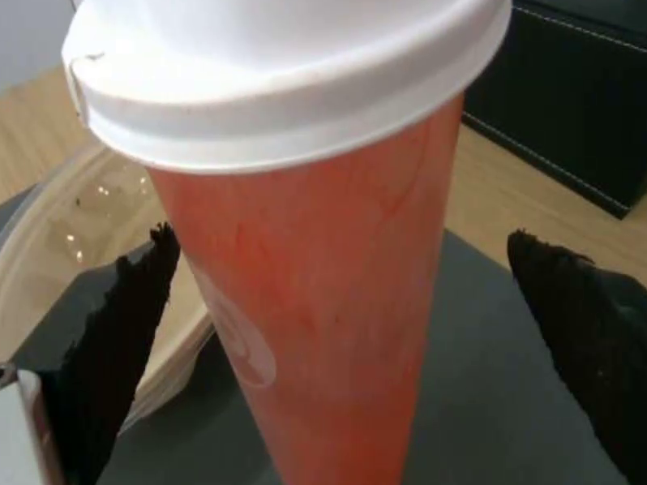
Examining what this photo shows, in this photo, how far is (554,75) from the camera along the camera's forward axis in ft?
0.95

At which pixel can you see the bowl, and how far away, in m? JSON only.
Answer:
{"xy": [52, 274], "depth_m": 0.227}

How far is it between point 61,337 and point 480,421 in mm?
198

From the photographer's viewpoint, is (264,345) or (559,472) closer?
(264,345)

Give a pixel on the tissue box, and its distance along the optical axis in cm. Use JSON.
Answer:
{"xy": [602, 71], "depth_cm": 26.4}

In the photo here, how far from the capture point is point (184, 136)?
0.183ft

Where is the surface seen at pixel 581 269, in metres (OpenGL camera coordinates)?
(0.061, -0.005, -0.093)

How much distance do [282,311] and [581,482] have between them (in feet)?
0.60

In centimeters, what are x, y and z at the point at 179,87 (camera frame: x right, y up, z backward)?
(-2.0, 1.6, -5.5)

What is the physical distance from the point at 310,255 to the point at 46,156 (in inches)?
18.40

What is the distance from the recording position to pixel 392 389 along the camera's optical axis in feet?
0.36

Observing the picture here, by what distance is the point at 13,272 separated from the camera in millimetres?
212

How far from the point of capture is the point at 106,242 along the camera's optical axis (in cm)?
26.4

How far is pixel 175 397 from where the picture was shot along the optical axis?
234mm

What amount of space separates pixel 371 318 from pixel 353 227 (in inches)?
0.90

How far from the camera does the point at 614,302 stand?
3.33 inches

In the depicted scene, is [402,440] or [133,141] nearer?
[133,141]

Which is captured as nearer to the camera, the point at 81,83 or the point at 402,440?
the point at 81,83

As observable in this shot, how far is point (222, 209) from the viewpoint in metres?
0.07

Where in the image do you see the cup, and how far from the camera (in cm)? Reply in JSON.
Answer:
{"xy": [327, 274], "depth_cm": 7.6}
